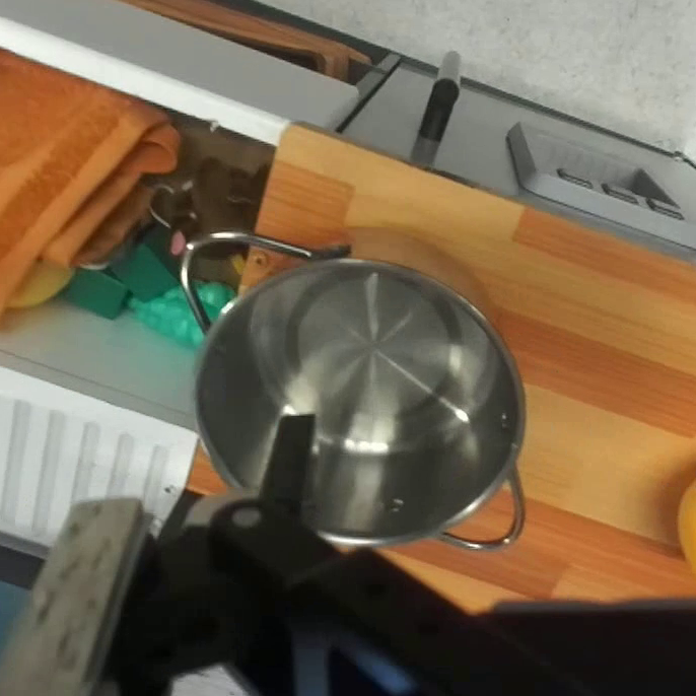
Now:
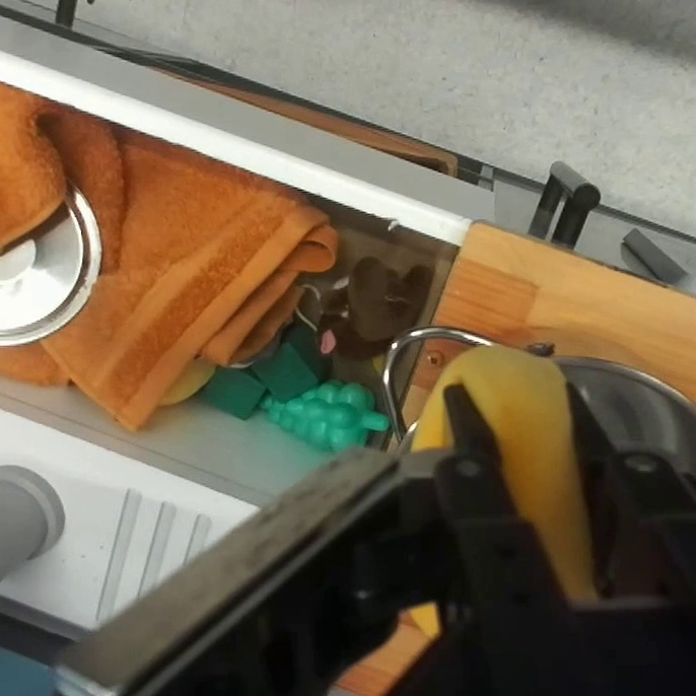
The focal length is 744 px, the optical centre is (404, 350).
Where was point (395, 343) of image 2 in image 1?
[191, 250]
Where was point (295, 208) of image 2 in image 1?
[130, 107]
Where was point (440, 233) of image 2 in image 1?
[260, 135]
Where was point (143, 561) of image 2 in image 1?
[5, 455]
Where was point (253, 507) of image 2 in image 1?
[107, 404]
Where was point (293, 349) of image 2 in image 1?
[148, 250]
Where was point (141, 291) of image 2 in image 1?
out of view
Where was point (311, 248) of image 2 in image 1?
[151, 148]
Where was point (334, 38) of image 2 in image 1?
out of view
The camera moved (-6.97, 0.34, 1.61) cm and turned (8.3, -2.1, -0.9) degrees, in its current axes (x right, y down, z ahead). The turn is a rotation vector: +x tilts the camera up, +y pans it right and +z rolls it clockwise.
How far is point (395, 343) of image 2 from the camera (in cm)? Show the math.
Match in image 1: (191, 250)
Lens distortion: small
Without the rotation = (191, 250) rotated by (-8.3, 2.1, 0.9) degrees = (223, 356)
Shift in x = 223 - 395 = -172 px
Pixels from centre = 223 - 404 = -181 px
Depth = (focal length * move right - pixels from centre * move ahead) / shift = (744 * (-6.97) - (-181) * 1.61) / (-172) = (-5185.68 - (-291.41)) / (-172) = -4894.27 / (-172) = 28.5 cm
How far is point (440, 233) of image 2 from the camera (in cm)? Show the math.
Match in image 1: (260, 135)
Lens distortion: small
Without the rotation = (260, 135) rotated by (-8.3, 2.1, 0.9) degrees = (295, 247)
Shift in x = 295 - 440 = -145 px
Pixels from centre = 295 - 404 = -109 px
Depth = (focal length * move right - pixels from centre * move ahead) / shift = (744 * (-6.97) - (-109) * 1.61) / (-145) = (-5185.68 - (-175.49)) / (-145) = -5010.19 / (-145) = 34.6 cm
